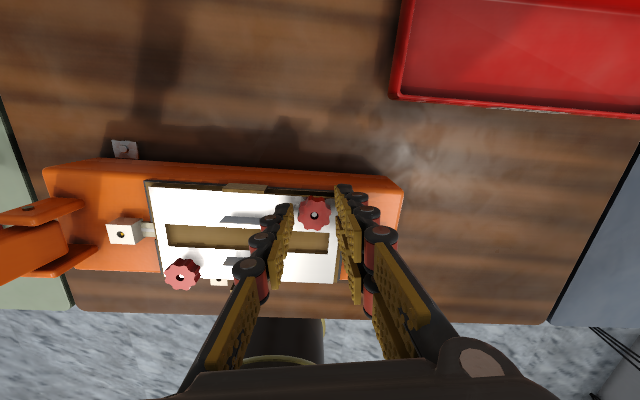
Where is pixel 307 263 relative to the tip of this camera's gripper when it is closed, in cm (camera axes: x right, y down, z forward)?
(-0.8, 4.2, 4.5)

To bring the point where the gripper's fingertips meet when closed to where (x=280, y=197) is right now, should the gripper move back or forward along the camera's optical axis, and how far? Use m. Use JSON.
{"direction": "forward", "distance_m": 0.023}

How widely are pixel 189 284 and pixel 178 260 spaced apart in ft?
0.07

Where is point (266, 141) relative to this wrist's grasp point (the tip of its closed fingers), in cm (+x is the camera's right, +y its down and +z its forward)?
(-5.1, -7.7, 7.1)

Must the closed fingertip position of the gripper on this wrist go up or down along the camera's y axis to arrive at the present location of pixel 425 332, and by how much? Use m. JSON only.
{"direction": "down", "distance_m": 0.018}

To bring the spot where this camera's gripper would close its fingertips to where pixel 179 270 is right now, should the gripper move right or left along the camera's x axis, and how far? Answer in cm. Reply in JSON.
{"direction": "left", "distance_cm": 11.4}

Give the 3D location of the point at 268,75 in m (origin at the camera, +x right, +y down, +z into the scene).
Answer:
(-0.049, -0.117, 0.219)

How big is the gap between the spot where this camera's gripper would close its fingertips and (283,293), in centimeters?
18.0

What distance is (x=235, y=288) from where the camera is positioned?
9.4 centimetres

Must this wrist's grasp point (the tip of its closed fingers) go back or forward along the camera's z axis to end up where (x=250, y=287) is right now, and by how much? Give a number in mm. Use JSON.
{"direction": "back", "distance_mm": 74}

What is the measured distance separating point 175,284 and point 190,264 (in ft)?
0.07

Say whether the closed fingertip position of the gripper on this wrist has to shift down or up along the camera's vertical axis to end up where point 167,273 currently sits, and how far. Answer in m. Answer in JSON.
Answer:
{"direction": "down", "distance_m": 0.045}

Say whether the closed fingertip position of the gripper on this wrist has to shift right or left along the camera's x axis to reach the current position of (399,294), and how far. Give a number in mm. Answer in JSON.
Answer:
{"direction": "right", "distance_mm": 28}

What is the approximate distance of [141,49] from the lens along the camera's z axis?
20.9 cm

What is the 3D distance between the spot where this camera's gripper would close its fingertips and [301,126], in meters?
0.11

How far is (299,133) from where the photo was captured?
23.7cm

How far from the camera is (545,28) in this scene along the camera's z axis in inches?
8.23

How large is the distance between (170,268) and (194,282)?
0.074 ft

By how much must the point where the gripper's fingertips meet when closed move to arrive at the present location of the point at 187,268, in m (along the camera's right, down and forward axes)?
(-0.107, 0.041, 0.026)

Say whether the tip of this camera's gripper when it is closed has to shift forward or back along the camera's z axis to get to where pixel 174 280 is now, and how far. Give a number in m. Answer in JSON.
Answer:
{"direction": "forward", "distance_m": 0.029}
